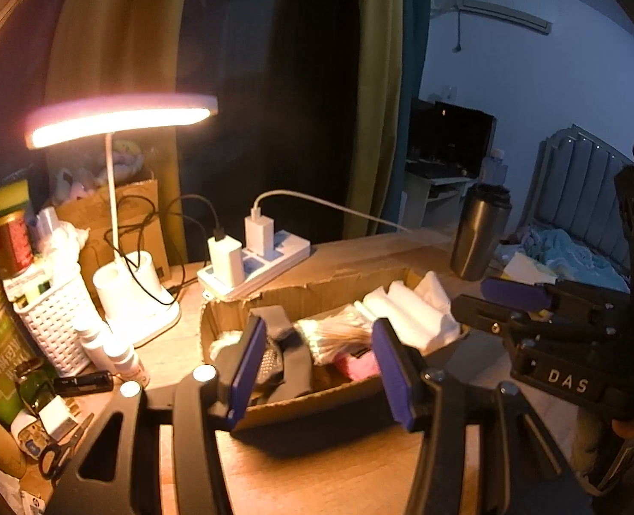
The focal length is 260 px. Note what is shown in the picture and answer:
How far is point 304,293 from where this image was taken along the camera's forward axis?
29.2cm

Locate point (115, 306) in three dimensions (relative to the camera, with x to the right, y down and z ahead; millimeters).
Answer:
(-257, 63, 258)

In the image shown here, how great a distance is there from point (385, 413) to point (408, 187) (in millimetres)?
1127

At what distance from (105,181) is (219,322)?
0.813 ft

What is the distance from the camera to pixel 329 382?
250mm

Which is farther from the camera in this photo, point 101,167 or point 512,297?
point 101,167

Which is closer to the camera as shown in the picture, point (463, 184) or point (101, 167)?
point (101, 167)

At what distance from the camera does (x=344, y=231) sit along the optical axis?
3.408 feet

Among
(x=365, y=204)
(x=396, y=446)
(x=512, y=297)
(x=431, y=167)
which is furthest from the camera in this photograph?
(x=431, y=167)

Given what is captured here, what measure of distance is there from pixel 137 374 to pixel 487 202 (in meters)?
0.520

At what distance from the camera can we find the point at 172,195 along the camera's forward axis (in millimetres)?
403

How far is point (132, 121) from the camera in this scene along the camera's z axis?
0.135 metres

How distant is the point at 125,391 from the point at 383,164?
104.3 centimetres

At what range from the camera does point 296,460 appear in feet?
0.593

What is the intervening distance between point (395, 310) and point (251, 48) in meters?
0.832

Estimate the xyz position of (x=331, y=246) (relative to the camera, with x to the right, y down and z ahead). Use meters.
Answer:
(0.028, -0.021, 0.507)

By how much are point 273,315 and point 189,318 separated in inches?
6.01

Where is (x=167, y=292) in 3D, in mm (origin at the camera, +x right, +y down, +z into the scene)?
(-215, 51, 332)

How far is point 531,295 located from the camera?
13.7cm

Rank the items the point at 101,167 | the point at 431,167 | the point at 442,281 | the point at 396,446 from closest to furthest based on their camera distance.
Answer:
1. the point at 396,446
2. the point at 101,167
3. the point at 442,281
4. the point at 431,167

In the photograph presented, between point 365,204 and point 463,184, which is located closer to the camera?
point 365,204

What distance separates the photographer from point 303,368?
8.33 inches

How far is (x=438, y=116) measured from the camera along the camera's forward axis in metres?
1.489
